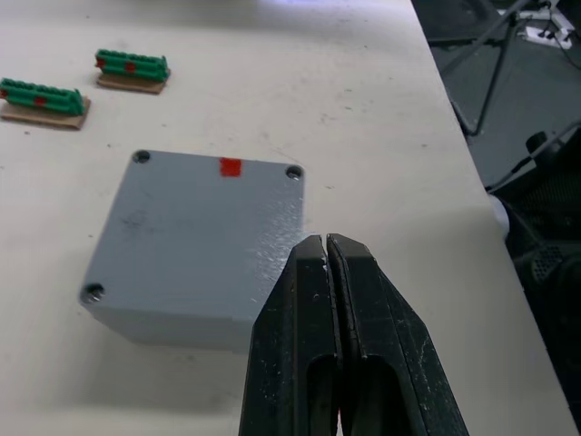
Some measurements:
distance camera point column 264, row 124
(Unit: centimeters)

24.8 centimeters

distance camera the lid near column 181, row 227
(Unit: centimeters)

13.8 centimeters

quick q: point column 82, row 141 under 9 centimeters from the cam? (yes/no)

no

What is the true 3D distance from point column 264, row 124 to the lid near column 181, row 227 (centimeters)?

13.1 centimeters

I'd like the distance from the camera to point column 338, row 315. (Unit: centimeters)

7.0 centimeters

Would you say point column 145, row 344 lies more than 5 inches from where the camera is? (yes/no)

yes

